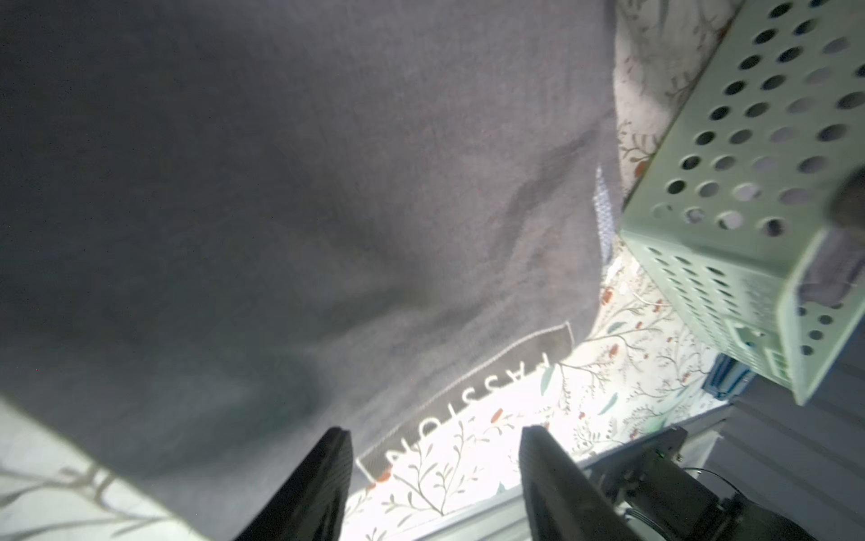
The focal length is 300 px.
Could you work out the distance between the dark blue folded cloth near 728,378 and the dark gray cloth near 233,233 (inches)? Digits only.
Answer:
20.2
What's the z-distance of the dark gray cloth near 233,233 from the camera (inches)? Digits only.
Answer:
3.5
